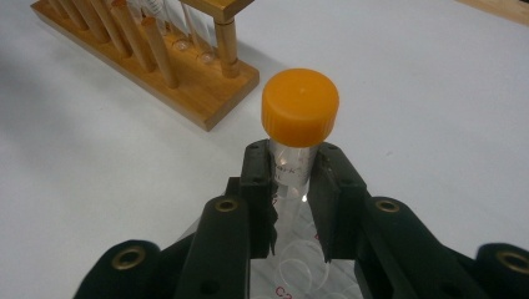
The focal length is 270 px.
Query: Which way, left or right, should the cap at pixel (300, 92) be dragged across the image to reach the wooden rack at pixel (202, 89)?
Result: Left
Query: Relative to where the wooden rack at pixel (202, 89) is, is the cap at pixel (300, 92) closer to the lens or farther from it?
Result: Closer
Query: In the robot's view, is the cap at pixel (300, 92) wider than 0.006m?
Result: Yes
